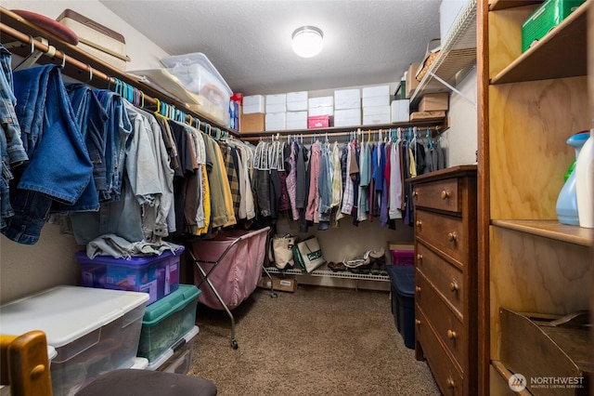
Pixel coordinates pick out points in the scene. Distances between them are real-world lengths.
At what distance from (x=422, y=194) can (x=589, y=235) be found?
76 centimetres

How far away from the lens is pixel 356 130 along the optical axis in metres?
2.38

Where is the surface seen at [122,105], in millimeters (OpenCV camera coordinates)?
(-839, -445, 1147)

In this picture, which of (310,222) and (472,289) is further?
(310,222)

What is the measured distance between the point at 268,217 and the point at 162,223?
1217 millimetres

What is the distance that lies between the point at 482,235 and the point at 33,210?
1551mm

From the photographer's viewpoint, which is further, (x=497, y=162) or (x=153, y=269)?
(x=153, y=269)

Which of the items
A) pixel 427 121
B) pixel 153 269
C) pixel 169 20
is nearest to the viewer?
pixel 153 269

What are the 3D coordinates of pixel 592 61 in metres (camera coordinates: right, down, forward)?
(0.41, -0.19, 0.33)

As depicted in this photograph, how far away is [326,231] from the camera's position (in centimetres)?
275

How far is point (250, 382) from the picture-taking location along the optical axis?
1.28 m

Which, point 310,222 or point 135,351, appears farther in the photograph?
point 310,222

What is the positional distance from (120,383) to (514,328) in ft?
3.82

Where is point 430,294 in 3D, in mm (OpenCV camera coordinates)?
(654, 472, 1168)

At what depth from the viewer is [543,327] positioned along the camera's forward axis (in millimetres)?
656

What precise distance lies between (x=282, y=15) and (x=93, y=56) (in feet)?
3.80

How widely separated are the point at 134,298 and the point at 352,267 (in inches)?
75.2

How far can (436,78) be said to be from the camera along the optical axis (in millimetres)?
1662

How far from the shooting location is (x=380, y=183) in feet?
7.04

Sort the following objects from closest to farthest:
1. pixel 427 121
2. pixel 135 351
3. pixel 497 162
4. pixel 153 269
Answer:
1. pixel 497 162
2. pixel 135 351
3. pixel 153 269
4. pixel 427 121

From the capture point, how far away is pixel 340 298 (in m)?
2.35

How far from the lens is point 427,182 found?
119 cm

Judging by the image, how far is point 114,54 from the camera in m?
1.25
